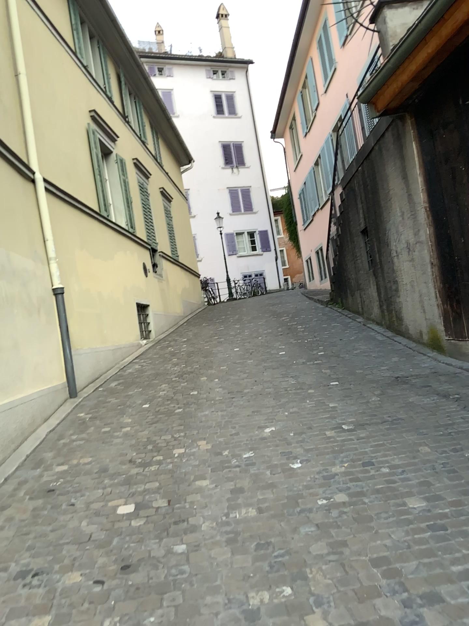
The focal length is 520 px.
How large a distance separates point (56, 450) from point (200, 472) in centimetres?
154

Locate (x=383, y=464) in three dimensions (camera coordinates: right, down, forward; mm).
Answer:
(978, 1013, 3445)

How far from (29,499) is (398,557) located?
2.47 meters

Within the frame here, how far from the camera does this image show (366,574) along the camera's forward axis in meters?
2.28

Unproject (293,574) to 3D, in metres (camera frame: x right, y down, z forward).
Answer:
(0.26, 1.19, 2.35)

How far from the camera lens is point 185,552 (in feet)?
8.69

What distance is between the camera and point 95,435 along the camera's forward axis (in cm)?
480

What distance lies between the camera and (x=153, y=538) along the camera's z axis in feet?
9.31

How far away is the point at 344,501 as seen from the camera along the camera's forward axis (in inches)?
118

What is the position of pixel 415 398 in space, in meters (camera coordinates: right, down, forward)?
(1.68, 0.82, 4.88)

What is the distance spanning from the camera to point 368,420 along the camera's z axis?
4395 millimetres

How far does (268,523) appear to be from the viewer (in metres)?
2.85

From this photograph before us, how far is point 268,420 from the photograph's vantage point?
4.72 m

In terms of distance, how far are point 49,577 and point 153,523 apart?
63 cm

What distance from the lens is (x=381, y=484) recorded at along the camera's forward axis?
3.15m
